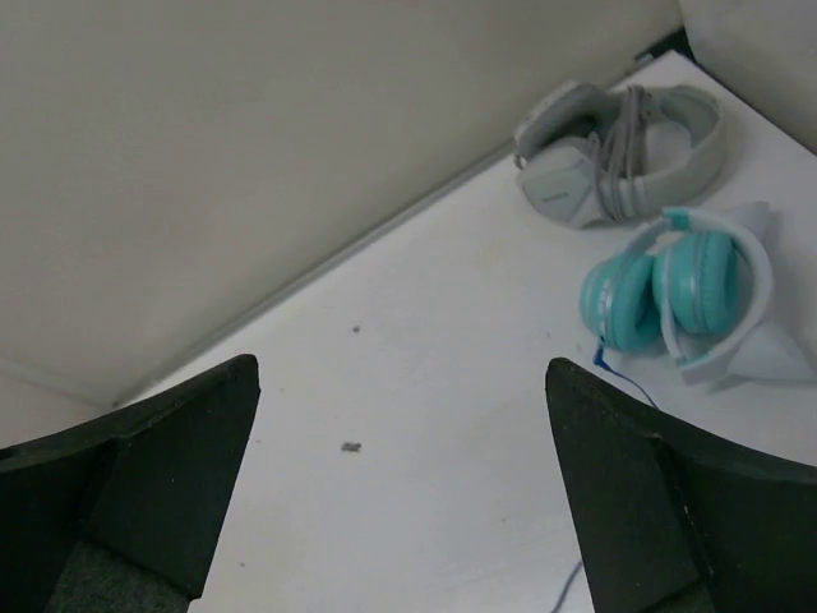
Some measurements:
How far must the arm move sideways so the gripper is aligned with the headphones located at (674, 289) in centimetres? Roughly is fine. 20 cm to the right.
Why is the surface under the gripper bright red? It isn't red; it's white.
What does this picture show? Two dark gripper fingers reach over a white surface, with a grey pair of headphones and a teal-and-white pair lying near the right side.
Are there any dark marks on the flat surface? Yes, there are a few small dark marks on it.
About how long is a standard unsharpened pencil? A standard unsharpened pencil is about 19 centimetres long.
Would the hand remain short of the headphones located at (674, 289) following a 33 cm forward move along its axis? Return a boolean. False
